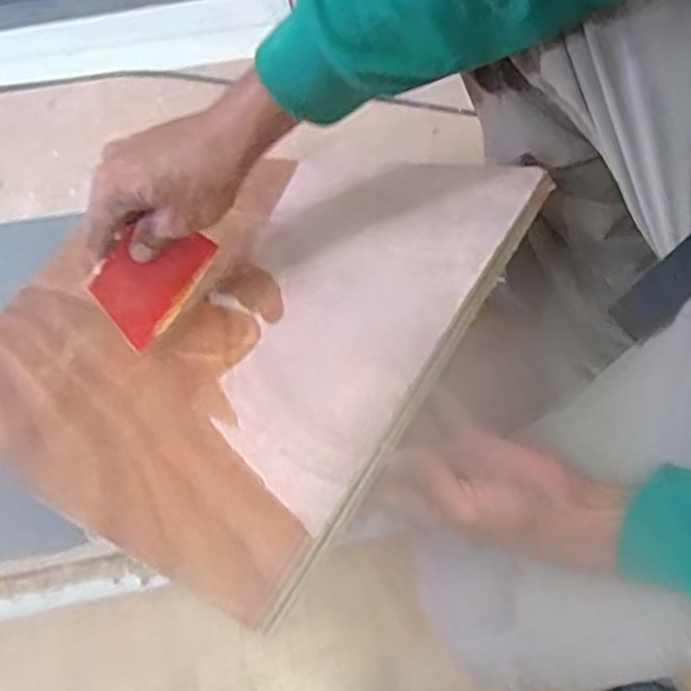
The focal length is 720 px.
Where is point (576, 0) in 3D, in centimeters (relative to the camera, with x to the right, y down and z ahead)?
(13.4, -19.5, 39.4)

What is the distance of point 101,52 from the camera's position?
1015 millimetres

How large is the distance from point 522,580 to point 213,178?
35.1 centimetres

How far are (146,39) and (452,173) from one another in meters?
0.625

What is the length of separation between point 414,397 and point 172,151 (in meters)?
0.232

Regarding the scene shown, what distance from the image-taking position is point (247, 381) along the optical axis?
1.770 ft

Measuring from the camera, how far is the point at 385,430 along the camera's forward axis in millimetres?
448

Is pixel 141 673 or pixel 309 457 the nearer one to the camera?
pixel 309 457

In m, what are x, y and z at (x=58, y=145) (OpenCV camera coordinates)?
(-0.326, -0.235, 0.929)

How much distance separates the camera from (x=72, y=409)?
2.093ft

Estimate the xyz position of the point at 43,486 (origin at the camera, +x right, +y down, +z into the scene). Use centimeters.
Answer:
(-22.0, 10.8, 58.9)

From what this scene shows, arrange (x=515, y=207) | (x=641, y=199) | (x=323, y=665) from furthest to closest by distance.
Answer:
(x=323, y=665), (x=515, y=207), (x=641, y=199)

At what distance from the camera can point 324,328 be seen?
531mm

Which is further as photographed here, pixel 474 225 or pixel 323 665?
pixel 323 665

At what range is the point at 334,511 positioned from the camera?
429 mm

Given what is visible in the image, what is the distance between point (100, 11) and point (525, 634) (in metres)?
0.958

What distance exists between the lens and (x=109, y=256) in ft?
1.874

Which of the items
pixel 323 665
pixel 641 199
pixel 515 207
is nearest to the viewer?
pixel 641 199

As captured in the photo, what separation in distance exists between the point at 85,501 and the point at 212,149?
0.264 meters

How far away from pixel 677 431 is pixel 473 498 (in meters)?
0.149

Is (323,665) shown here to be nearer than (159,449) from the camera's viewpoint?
No

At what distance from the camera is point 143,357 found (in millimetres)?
628

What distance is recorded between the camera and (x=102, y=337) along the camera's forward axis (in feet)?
2.224
